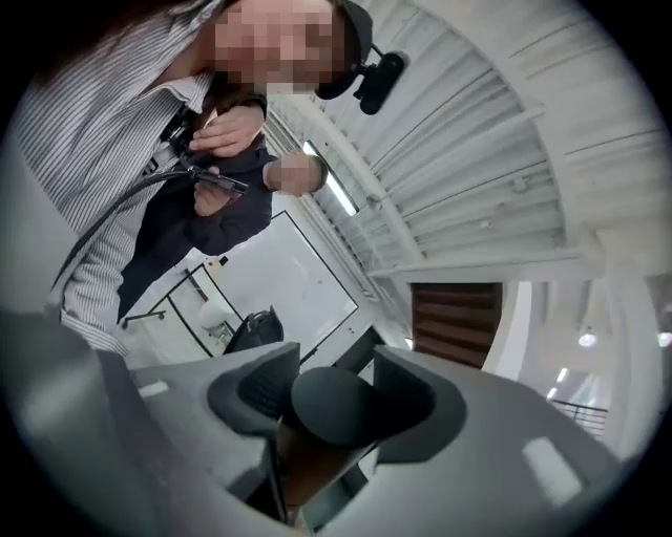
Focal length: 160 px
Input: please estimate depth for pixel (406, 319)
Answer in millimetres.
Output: Approximately 2990 millimetres.
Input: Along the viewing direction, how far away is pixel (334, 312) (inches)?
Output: It's 59.7 inches away.
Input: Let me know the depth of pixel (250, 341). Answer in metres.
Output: I'd estimate 0.730 metres.
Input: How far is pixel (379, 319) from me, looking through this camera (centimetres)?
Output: 375.9 centimetres from the camera.
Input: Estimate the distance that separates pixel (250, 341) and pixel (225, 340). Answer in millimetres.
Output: Straight line: 2138 millimetres.
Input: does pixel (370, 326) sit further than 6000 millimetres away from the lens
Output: no
